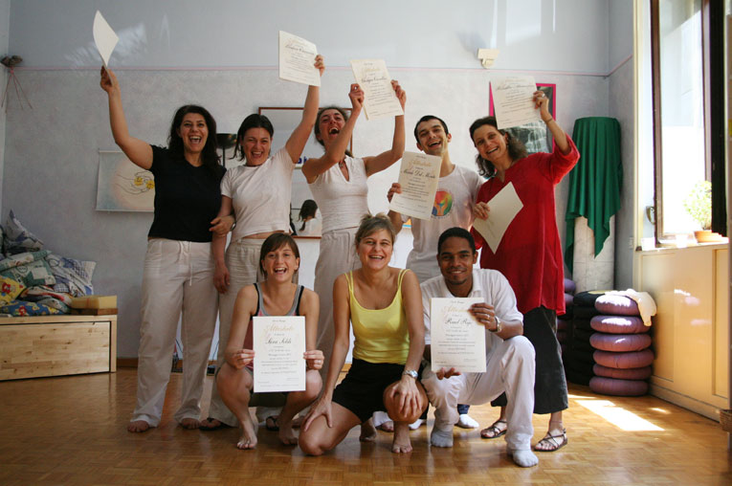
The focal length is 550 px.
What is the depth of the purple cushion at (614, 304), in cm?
377.9
